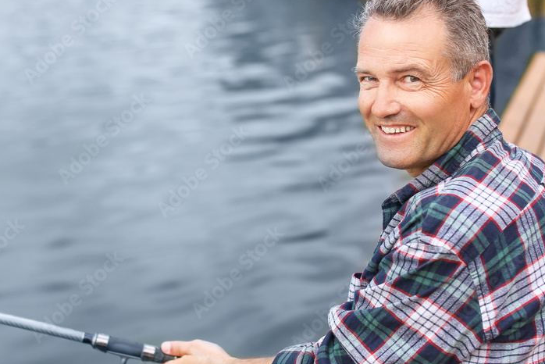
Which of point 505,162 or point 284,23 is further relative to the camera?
point 284,23

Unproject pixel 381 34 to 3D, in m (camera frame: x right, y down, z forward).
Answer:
(0.21, -0.28, 1.53)

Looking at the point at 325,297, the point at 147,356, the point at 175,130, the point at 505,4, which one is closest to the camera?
the point at 147,356

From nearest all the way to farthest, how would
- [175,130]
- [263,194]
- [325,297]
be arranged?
1. [325,297]
2. [263,194]
3. [175,130]

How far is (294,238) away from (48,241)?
136 centimetres

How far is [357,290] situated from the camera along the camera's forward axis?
151 cm

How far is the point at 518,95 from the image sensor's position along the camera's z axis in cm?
584

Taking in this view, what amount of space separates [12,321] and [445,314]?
112 cm

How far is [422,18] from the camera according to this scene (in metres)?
1.49

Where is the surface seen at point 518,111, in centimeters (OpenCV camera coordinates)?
(168, -48, 539)

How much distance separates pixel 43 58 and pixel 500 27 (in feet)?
19.7

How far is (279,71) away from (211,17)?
242 centimetres

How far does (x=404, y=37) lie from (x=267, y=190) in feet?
11.7

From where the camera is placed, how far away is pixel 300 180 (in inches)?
205

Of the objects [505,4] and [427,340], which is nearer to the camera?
[427,340]

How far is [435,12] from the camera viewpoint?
148 centimetres

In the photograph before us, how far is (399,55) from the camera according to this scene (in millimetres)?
1521

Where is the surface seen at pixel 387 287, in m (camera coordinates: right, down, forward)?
(0.20, 0.19, 1.39)

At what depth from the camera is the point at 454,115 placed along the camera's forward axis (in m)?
1.56

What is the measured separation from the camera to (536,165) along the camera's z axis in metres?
1.52

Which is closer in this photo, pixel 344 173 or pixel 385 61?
pixel 385 61

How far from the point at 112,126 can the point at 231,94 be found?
1.28 metres

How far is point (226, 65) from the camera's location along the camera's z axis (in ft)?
26.2
